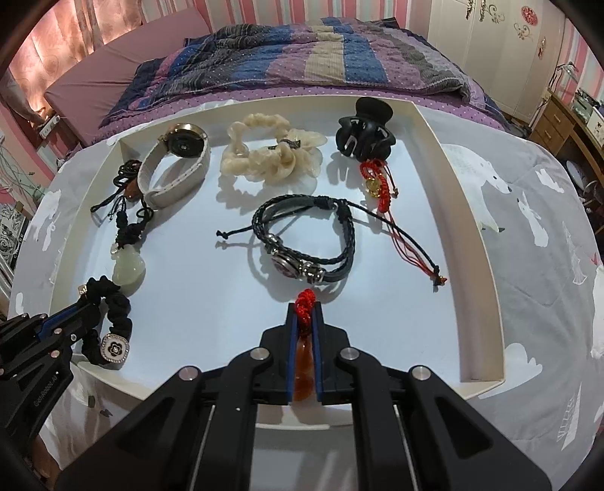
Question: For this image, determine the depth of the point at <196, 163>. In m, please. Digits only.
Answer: 0.165

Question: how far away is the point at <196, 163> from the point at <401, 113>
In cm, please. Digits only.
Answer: 18.9

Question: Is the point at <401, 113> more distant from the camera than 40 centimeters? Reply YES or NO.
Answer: NO

